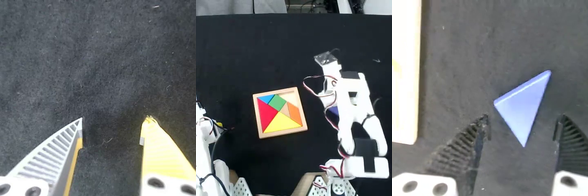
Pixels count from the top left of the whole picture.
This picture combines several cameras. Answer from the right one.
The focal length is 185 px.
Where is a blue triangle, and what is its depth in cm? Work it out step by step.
Location: (523, 104)
Endpoints: (501, 96), (537, 109)
Span in pixels = √((537 - 501)² + (109 - 96)²) = 38 px
Real span ≈ 3.1 cm
Depth = focal length × real span / span in pixels = 185 × 3.1 / 38 = 15.1 cm
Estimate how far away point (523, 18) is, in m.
0.13
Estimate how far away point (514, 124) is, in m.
0.15
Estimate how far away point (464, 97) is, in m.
0.15
